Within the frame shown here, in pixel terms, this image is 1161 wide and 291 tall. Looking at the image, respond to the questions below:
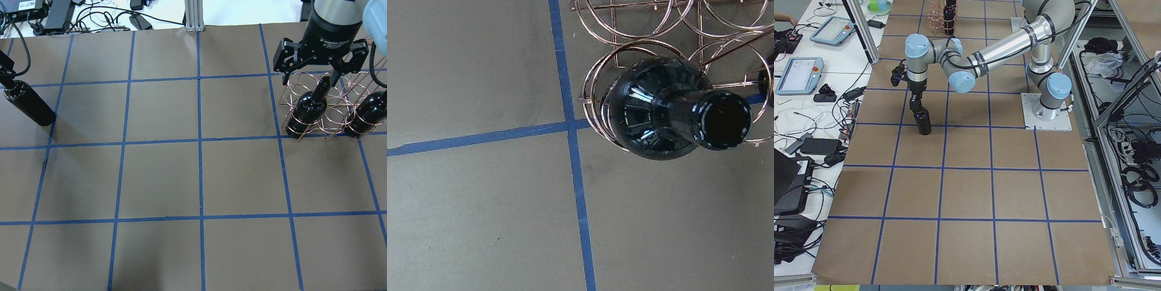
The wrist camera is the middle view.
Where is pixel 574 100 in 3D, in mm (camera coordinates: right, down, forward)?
(-6, -46, 446)

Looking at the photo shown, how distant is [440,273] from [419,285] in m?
0.03

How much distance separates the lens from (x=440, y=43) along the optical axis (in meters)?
0.43

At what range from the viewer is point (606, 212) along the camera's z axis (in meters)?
0.47

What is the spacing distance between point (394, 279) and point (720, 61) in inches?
16.24

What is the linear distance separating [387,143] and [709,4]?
1.167 ft

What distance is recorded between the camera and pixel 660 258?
0.48 m

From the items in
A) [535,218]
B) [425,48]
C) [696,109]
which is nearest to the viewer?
[696,109]

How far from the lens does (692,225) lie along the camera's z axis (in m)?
0.48

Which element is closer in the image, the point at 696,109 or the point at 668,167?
the point at 696,109

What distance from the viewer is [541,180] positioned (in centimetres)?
45.5

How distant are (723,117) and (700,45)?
0.872ft

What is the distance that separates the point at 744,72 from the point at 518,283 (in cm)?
32.6

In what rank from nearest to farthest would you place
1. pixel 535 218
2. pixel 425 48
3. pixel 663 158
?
pixel 663 158 → pixel 425 48 → pixel 535 218

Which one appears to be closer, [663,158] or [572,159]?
[663,158]

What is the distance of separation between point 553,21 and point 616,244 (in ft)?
0.79

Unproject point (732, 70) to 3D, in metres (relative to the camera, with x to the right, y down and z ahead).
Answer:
(0.155, -0.077, 0.454)

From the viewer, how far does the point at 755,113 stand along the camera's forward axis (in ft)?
1.52

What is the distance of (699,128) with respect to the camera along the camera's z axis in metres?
0.20

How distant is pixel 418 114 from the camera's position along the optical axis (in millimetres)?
435

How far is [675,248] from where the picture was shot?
0.48m

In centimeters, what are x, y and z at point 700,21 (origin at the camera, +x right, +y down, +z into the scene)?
(12.0, -12.4, 44.3)

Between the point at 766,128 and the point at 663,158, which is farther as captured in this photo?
the point at 766,128
